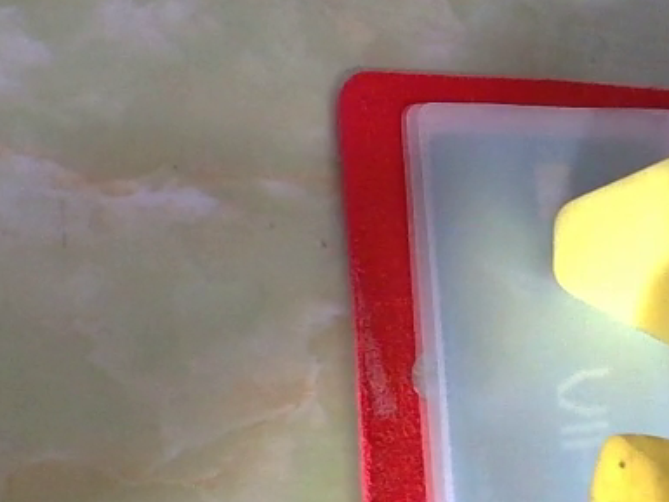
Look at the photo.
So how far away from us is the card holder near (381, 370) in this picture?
About 12.3cm.

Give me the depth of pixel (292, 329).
About 11.7cm.

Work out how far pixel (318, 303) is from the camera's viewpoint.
About 11.9cm.

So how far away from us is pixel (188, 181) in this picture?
About 11.0cm.

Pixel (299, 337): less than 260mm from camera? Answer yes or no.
Yes.

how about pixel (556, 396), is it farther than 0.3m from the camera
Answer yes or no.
No.

